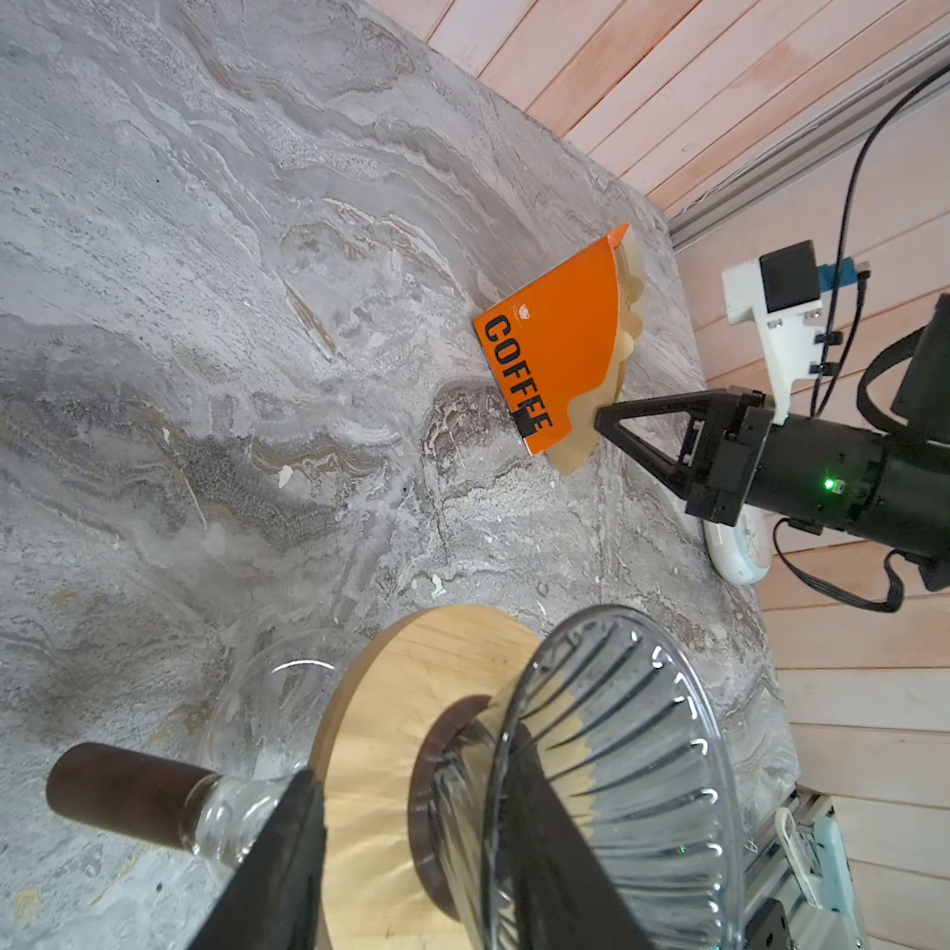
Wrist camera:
**Question:** Looking down the gripper's axis, how far ahead of the tips is the orange box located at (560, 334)? No need to be exact.
**Answer:** 33cm in the pointing direction.

**Question:** Left of the end effector or right of it, where's the orange box?
**Answer:** Looks like right.

